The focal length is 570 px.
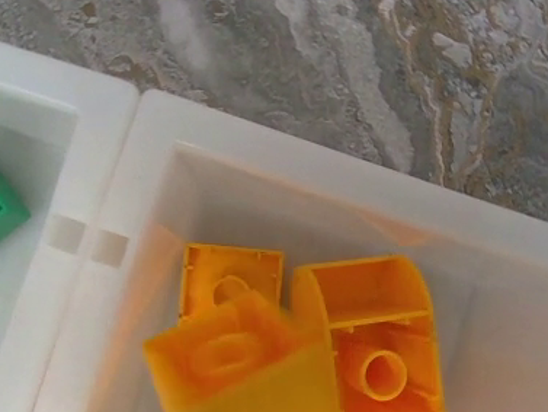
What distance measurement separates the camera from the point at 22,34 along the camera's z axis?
20.4 centimetres

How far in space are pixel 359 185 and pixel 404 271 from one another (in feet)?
0.163

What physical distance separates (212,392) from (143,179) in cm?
4.8

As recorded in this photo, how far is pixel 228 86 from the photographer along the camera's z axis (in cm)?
20.4

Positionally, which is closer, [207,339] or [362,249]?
[207,339]

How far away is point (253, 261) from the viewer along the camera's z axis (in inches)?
7.04

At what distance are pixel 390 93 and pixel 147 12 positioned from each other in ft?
0.299

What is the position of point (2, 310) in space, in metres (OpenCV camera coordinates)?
(-0.093, 0.036, 0.191)

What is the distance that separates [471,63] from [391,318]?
10.7 centimetres

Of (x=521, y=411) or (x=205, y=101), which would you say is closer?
(x=521, y=411)

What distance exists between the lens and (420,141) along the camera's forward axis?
0.670 ft

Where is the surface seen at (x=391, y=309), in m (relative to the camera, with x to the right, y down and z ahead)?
(0.032, 0.029, 0.155)

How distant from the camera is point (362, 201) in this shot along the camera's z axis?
0.397ft

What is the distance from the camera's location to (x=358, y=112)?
0.205 m

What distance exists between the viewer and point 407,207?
12.1cm

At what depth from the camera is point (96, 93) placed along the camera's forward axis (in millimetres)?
122

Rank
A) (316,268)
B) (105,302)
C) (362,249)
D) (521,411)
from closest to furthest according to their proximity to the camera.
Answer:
(105,302)
(521,411)
(316,268)
(362,249)

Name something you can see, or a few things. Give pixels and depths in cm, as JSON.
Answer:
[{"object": "blurred orange brick", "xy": [242, 392], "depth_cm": 11.9}]
